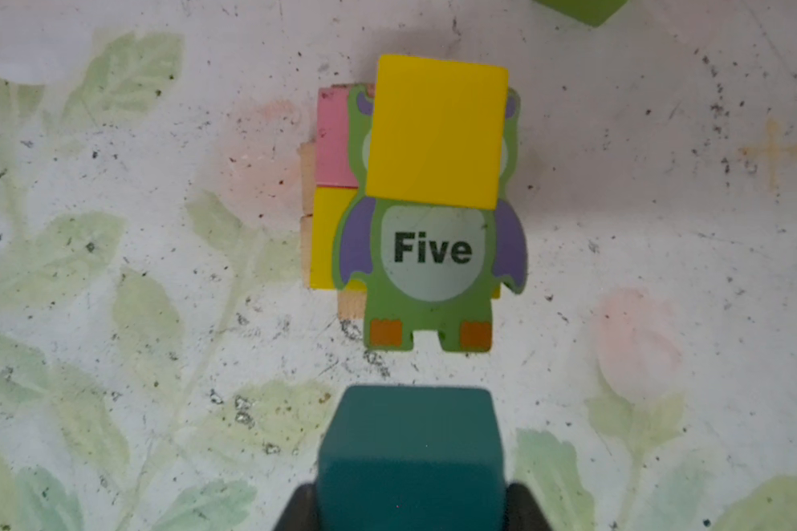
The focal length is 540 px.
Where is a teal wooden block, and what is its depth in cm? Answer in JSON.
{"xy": [407, 484], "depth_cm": 8.4}
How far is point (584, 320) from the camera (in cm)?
21.4
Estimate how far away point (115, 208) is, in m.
0.210
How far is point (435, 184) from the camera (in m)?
0.120
